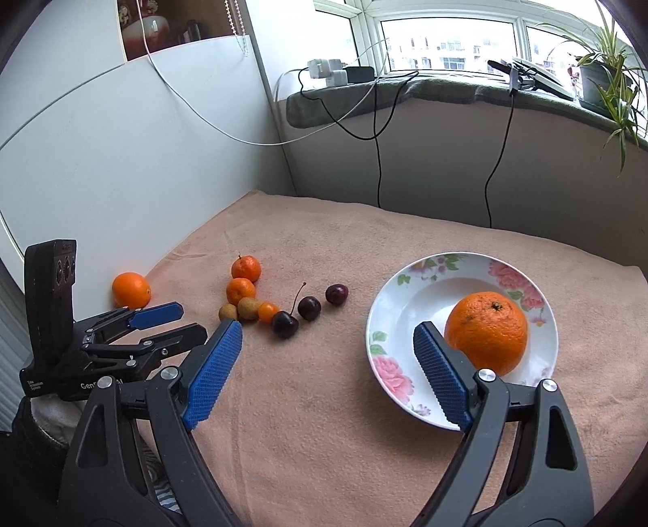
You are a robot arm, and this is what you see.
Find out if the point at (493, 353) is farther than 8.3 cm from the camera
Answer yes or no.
Yes

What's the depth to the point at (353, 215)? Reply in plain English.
Roughly 39.0 cm.

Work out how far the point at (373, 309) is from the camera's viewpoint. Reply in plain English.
Its depth is about 21.5 cm.

